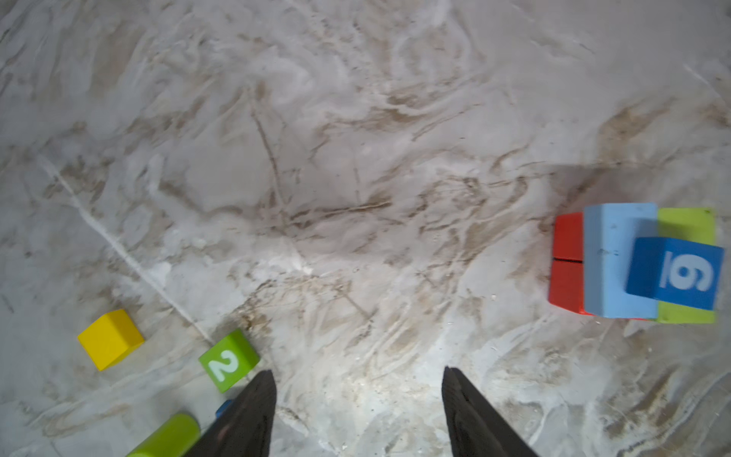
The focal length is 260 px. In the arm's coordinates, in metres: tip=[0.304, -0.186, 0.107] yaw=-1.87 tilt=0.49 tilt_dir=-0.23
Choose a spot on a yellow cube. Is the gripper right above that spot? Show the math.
Yellow cube: at (110, 340)
Spot straight below the gripper: (363, 315)
Error right in the picture ≈ -0.189 m
Error up in the picture ≈ -0.016 m
Picture right, in the arm's axes = (cos(yaw), sin(yaw)) = (cos(-1.87), sin(-1.87)) = (-0.295, -0.956)
Picture up, in the arm's axes = (-sin(yaw), cos(yaw)) = (0.956, -0.295)
Move = error right · picture right + error up · picture up = -0.189 · (-0.295, -0.956) + (-0.016) · (0.956, -0.295) = (0.040, 0.185) m
Target = tip + move = (0.304, -0.186) + (0.040, 0.185) = (0.344, -0.001) m
Length of the move = √(0.040² + 0.185²) = 0.189 m
Lined up (within 0.02 m)? 0.189 ≥ 0.02, so no
